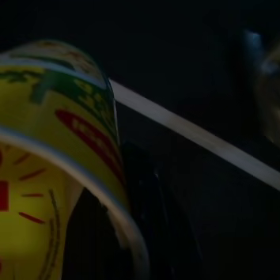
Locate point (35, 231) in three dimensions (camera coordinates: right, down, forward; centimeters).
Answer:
(-3.6, 3.2, 11.1)

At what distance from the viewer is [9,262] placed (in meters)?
0.10

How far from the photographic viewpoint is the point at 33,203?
11.4cm

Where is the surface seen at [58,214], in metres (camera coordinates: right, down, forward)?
(-0.029, 0.027, 0.114)

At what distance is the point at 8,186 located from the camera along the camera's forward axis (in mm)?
112

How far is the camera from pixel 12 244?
10.5 centimetres

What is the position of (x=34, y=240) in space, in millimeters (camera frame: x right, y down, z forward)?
(-37, 35, 109)

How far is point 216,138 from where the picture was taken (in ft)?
1.95

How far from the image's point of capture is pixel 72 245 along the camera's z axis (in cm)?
6.6

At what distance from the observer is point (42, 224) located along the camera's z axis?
4.42 inches

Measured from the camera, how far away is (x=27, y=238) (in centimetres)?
10.9

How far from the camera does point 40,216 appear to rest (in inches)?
4.44

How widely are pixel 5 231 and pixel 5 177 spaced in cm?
1.9
